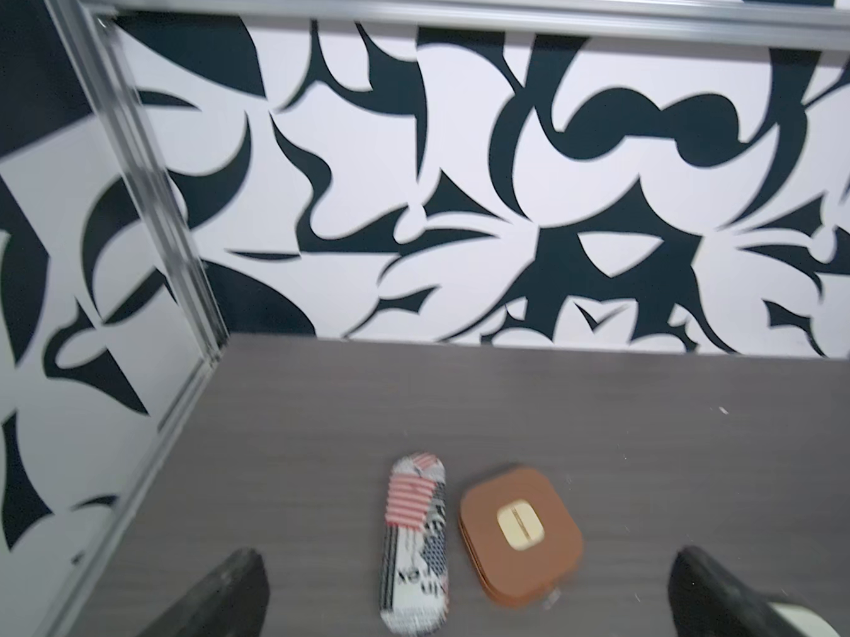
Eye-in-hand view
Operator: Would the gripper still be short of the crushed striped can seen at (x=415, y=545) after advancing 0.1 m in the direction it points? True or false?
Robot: True
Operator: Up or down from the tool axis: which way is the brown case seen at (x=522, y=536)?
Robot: Down
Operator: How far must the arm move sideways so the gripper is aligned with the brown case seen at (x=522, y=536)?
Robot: Right: 0.065 m
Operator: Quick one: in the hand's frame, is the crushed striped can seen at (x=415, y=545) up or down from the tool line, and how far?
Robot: Down: 0.255 m
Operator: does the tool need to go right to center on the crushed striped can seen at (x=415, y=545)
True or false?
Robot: False
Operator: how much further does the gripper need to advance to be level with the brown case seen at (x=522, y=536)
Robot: Around 0.227 m
